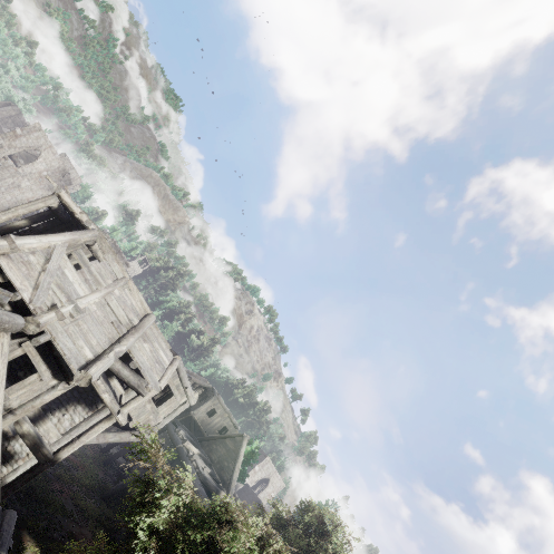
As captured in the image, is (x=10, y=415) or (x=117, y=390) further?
(x=117, y=390)

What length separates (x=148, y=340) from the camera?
632 inches

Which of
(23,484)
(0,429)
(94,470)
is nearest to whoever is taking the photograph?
(0,429)

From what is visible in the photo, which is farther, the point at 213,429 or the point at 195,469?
the point at 213,429

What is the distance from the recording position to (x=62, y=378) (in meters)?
11.5

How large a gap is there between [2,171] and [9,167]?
770mm

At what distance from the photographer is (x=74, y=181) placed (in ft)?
237

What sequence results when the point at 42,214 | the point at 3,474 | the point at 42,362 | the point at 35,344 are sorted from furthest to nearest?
1. the point at 42,214
2. the point at 3,474
3. the point at 42,362
4. the point at 35,344

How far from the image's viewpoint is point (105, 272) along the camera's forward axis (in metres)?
15.4

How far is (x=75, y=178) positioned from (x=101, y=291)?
229 ft

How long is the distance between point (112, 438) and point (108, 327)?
20.0 ft

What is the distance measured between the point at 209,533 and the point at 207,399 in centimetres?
2966

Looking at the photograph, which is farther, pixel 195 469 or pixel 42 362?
pixel 195 469

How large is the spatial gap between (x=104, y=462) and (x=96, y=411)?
13384mm

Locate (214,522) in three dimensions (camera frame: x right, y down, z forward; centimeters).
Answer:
(-140, 538, 768)

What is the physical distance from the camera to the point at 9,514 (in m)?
9.56

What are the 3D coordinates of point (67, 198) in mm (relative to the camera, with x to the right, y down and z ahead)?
(-9442, -3455, 16109)

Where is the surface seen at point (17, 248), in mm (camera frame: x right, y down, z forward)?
(-8069, -871, 11095)

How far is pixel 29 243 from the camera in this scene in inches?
466

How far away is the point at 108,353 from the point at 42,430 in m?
6.05

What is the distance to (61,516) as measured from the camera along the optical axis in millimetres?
16673

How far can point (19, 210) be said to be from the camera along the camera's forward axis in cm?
1531

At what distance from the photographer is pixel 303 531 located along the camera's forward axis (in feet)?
54.0
